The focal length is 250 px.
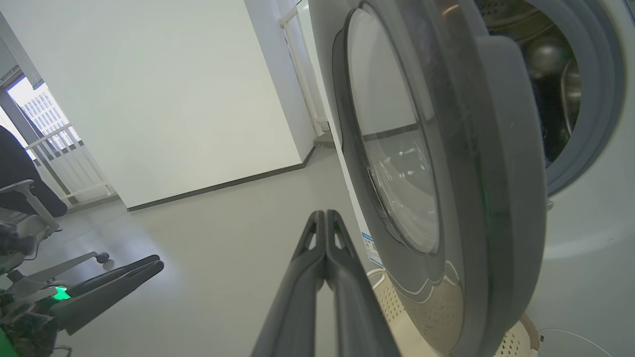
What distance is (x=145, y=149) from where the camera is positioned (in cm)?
174.5

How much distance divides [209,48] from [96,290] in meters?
1.473

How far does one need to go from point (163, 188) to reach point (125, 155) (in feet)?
1.243

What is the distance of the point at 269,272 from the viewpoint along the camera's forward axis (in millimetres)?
802

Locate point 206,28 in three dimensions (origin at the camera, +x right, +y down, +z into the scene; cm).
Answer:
(-62.8, -83.2, 131.3)

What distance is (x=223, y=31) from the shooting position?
1309mm

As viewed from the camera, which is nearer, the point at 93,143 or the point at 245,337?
the point at 245,337

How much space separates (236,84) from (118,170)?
4.214 ft

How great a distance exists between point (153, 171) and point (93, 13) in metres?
1.047

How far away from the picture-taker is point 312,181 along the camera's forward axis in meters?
1.449

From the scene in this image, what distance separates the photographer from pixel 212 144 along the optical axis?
5.399 feet

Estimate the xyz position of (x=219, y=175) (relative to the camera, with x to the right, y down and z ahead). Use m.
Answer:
(-0.724, -0.012, 1.745)

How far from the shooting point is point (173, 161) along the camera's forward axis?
1.738 m

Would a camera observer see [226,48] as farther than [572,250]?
Yes

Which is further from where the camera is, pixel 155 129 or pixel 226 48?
pixel 155 129

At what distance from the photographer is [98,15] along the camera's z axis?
53.77 inches

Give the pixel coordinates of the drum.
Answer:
(546, 49)

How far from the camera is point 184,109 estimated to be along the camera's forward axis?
156.4 centimetres
